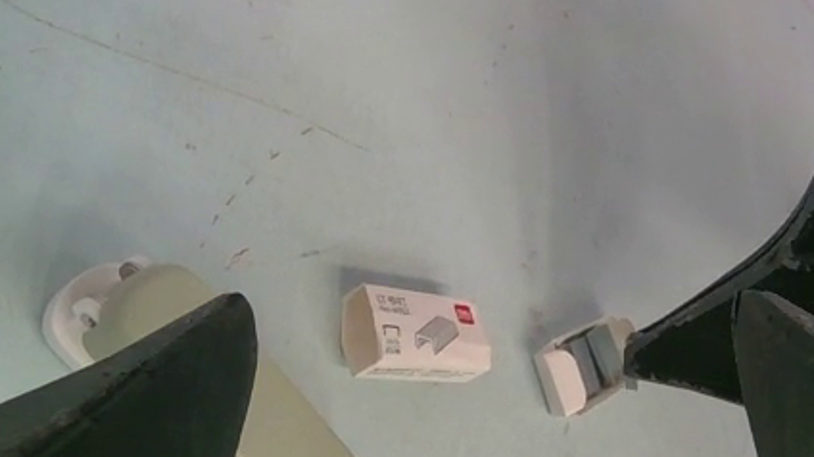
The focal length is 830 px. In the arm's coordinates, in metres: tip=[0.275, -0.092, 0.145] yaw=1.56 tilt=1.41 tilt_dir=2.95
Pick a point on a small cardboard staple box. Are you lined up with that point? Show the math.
Small cardboard staple box: pixel (415, 333)
Going straight down, the gripper lands at: (138, 419)
Offset right in the image ≈ 0.083 m
Offset up in the image ≈ 0.040 m
Image right, in the arm's axes = (cos(yaw), sin(yaw)) = (cos(1.56), sin(1.56)) = (0.011, 1.000)
Image up, in the arm's axes = (-sin(yaw), cos(yaw)) = (-1.000, 0.011)
Move = offset right · image right + offset up · image up = 0.083 · (0.011, 1.000) + 0.040 · (-1.000, 0.011) = (-0.039, 0.083) m
Goal = tip + move = (0.275, -0.092) + (-0.039, 0.083) = (0.236, -0.009) m
Distance to move = √((-0.039)² + 0.083²) = 0.092 m
Lined up (within 0.02 m)? 0.092 ≥ 0.02, so no
